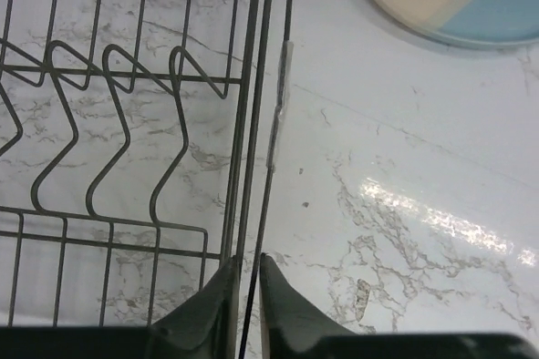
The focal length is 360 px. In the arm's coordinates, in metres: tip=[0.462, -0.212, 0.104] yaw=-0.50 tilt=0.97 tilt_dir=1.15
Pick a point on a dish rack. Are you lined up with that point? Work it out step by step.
Dish rack: pixel (94, 97)
Going straight down, the gripper lands at: (265, 259)
Error right in the image ≈ -0.120 m
Error up in the image ≈ 0.115 m
Image right, in the arm's axes = (cos(yaw), sin(yaw)) = (cos(-0.50), sin(-0.50)) = (0.878, -0.479)
Image up, in the arm's axes = (-sin(yaw), cos(yaw)) = (0.479, 0.878)
Move = error right × image right + error up × image up = -0.120 × (0.878, -0.479) + 0.115 × (0.479, 0.878) = (-0.050, 0.158) m
Goal = tip + move = (0.462, -0.212) + (-0.050, 0.158) = (0.412, -0.054) m
Distance to move = √((-0.050)² + 0.158²) = 0.166 m
Lined up (within 0.02 m)? 0.166 ≥ 0.02, so no
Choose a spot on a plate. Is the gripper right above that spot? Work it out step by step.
Plate: pixel (467, 23)
Going straight down, the gripper lands at: (265, 259)
Error right in the image ≈ 0.134 m
Error up in the image ≈ 0.153 m
Image right, in the arm's axes = (cos(yaw), sin(yaw)) = (cos(-0.50), sin(-0.50)) = (0.878, -0.479)
Image up, in the arm's axes = (-sin(yaw), cos(yaw)) = (0.479, 0.878)
Move = error right × image right + error up × image up = 0.134 × (0.878, -0.479) + 0.153 × (0.479, 0.878) = (0.191, 0.070) m
Goal = tip + move = (0.462, -0.212) + (0.191, 0.070) = (0.653, -0.142) m
Distance to move = √(0.191² + 0.070²) = 0.203 m
Lined up (within 0.02 m)? 0.203 ≥ 0.02, so no
